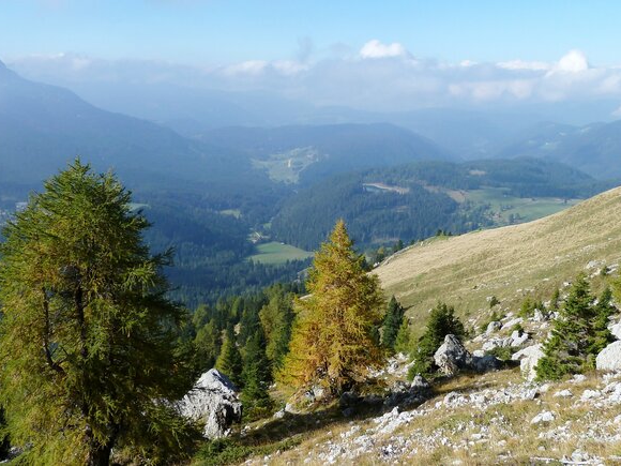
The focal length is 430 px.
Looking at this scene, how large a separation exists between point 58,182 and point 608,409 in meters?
18.0

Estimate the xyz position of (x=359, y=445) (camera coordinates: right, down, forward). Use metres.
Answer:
(1.68, 7.18, 14.63)

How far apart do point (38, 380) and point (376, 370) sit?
15.3 meters

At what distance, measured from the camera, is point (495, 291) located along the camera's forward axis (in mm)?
60982

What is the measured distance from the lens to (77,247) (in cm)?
1431

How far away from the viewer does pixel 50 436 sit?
46.8ft

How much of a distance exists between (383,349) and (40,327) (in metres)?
15.9

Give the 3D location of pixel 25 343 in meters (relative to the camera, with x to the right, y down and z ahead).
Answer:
(-8.56, 3.33, 13.79)

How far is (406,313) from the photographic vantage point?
70584 mm

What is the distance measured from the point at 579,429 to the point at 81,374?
14.1 metres

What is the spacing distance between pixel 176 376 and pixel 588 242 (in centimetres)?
7083

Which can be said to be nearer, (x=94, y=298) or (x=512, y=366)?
(x=94, y=298)

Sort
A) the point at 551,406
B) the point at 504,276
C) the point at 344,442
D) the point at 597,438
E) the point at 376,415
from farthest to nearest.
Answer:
the point at 504,276 → the point at 376,415 → the point at 344,442 → the point at 551,406 → the point at 597,438

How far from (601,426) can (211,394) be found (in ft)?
63.6

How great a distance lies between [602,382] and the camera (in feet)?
47.4

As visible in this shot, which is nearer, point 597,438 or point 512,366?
point 597,438

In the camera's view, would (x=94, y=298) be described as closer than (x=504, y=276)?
Yes

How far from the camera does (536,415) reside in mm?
12618

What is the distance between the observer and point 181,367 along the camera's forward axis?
52.9 ft

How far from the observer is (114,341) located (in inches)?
571

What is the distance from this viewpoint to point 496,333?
4112 cm

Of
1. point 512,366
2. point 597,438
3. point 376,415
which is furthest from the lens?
point 512,366

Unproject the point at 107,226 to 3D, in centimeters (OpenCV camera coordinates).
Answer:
(-652, -20, 1458)
